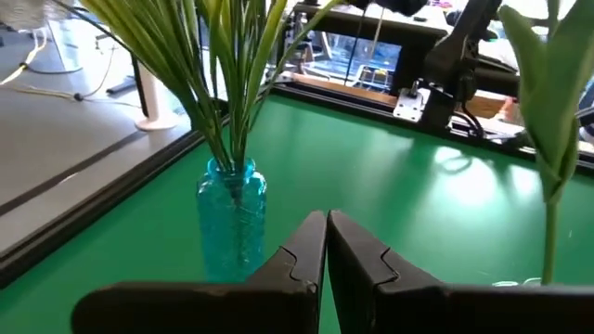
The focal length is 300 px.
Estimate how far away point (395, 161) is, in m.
0.514
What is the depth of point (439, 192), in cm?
45.8
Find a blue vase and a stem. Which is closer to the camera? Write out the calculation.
Blue vase: pixel (232, 191), depth ≈ 21.6 cm
Stem: pixel (551, 205), depth ≈ 14.7 cm
Depths: 14.7 < 21.6
Answer: stem
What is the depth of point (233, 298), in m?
0.036
